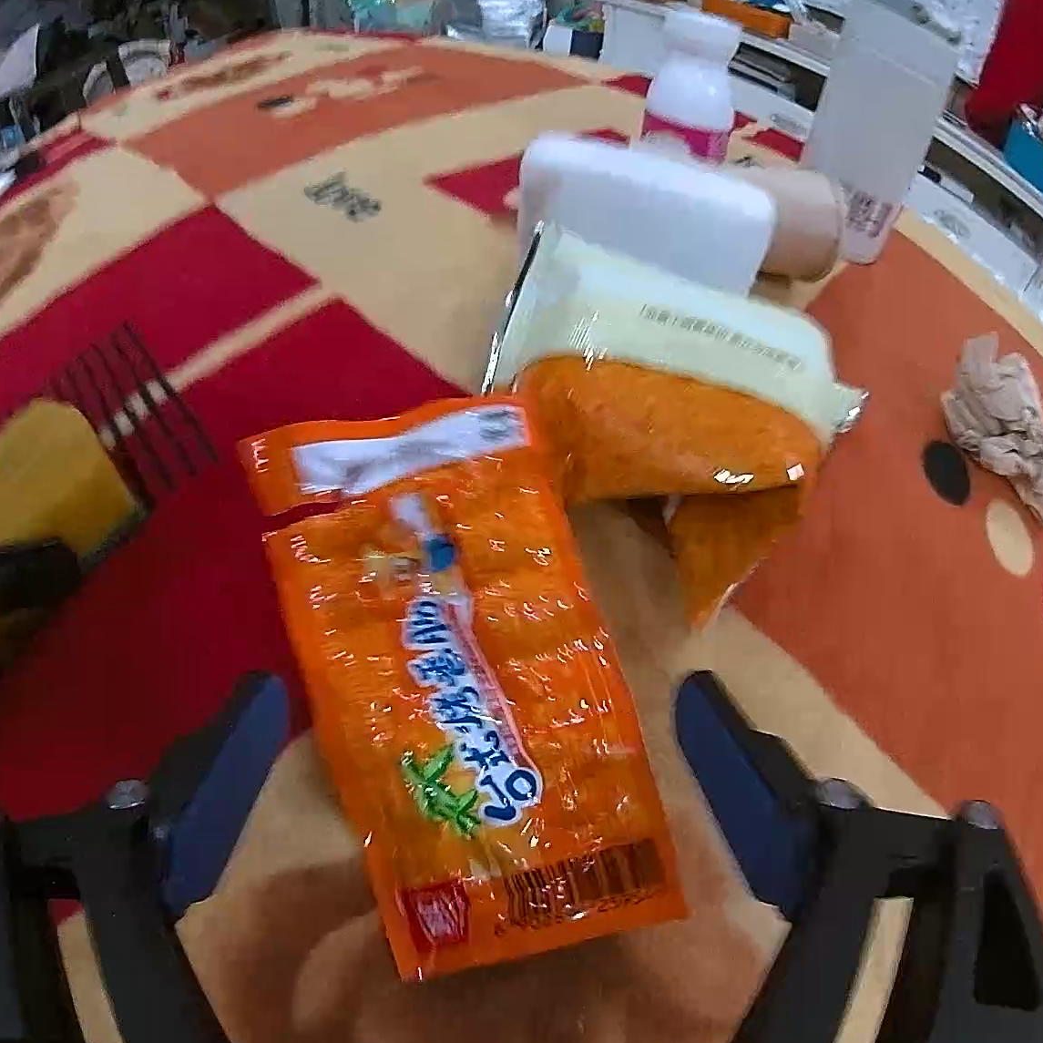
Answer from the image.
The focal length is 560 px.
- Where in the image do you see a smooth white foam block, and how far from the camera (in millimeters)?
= column 639, row 210, 157 mm
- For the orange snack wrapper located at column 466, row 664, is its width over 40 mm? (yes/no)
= Yes.
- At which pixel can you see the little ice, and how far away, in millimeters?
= Not in frame.
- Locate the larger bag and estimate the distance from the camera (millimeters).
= column 665, row 393, 120 mm
